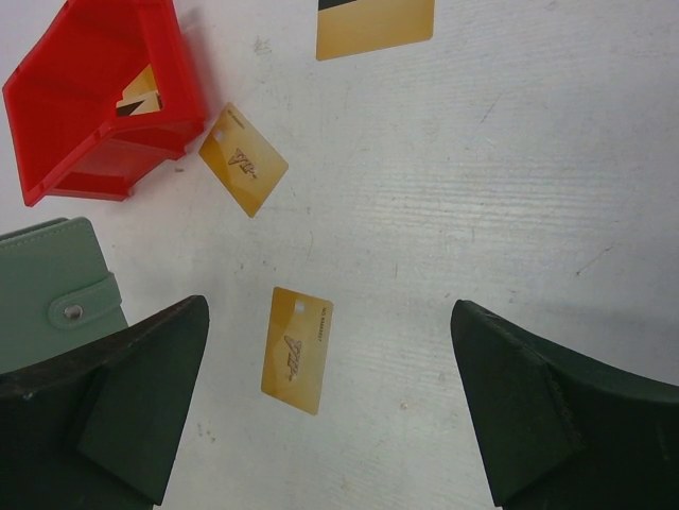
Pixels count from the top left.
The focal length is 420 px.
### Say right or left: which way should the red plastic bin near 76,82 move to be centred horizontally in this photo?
right

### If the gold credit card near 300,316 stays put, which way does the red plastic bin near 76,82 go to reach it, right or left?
right

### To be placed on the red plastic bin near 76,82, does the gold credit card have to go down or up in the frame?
up

